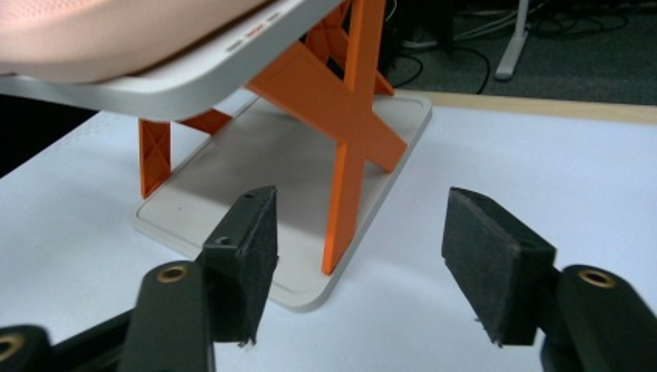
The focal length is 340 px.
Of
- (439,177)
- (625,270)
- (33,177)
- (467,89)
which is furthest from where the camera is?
(467,89)

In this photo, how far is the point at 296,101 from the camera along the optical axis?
0.551ft

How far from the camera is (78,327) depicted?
277mm

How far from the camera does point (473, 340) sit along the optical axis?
20.0 cm

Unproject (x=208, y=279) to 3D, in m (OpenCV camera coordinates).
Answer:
(-0.025, 0.020, 0.071)

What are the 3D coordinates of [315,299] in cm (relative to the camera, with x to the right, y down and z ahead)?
(-0.9, 7.9, 23.2)

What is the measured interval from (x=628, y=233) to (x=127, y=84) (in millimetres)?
300

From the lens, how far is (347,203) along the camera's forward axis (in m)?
0.23

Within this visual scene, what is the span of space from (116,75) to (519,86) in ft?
5.42

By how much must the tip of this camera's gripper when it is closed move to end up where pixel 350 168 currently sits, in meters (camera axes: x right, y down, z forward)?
(0.007, -0.018, 0.115)

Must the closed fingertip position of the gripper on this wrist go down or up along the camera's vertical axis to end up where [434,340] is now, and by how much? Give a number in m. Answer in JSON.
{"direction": "down", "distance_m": 0.088}

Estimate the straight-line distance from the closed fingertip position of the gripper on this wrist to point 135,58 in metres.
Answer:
0.11

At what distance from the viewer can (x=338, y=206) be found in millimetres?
224

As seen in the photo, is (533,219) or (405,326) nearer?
(405,326)

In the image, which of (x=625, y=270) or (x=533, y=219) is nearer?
(x=625, y=270)

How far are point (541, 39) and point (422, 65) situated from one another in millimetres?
587

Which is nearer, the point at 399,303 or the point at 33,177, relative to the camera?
the point at 399,303

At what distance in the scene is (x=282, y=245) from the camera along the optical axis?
27.2 cm

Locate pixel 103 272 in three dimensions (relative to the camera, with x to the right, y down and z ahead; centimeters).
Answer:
(-21.2, 8.1, 31.5)

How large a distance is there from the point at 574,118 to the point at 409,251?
0.676 ft

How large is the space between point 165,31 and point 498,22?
6.903 feet

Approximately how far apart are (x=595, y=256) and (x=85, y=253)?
0.44m

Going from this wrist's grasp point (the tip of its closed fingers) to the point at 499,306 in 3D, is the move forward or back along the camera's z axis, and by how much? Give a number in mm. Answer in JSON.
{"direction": "back", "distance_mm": 39}

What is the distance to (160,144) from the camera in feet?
1.18

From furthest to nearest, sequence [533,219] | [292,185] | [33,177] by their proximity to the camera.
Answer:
[33,177]
[292,185]
[533,219]

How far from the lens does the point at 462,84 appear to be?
1567mm

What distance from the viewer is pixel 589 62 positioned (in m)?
1.45
